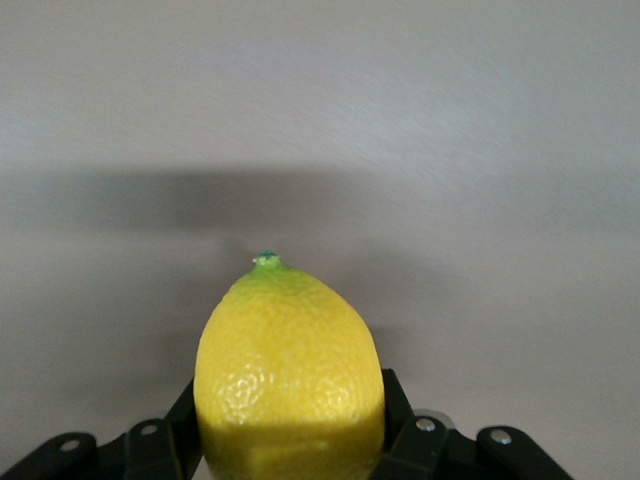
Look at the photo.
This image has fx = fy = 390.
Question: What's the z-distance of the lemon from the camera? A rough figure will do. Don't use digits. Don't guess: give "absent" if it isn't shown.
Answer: twelve centimetres

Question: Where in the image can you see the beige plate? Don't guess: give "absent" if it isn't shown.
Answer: absent

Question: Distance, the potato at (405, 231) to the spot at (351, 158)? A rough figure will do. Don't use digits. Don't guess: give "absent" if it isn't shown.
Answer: absent

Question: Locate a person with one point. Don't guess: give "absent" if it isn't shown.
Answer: absent

